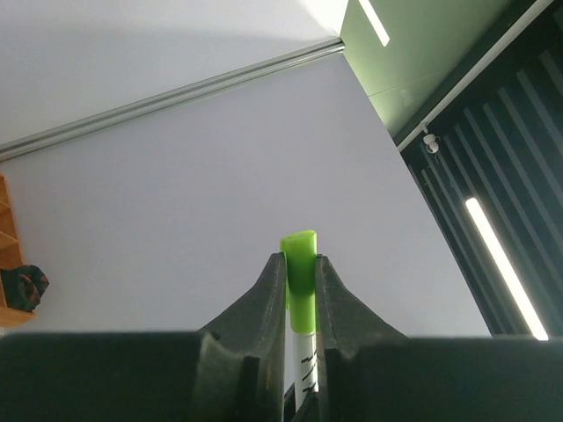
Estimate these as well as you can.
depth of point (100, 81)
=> Approximately 32.3 in.
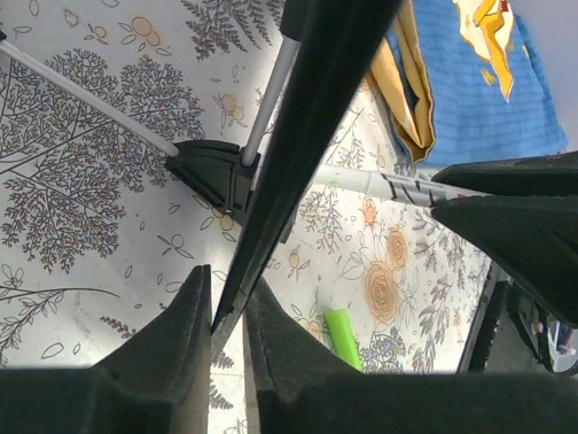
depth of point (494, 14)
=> Approximately 24.6 in.
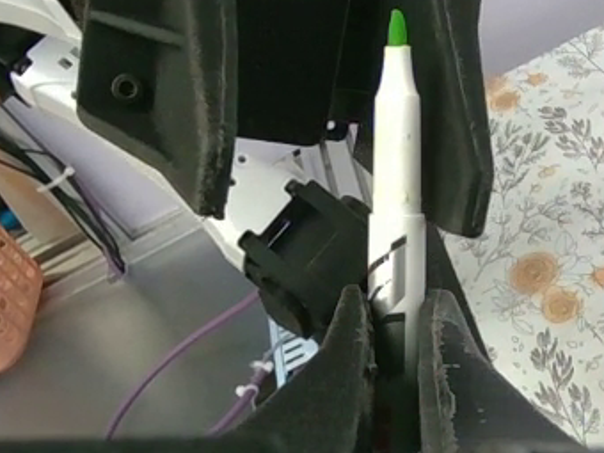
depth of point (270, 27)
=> Approximately 7.5 in.
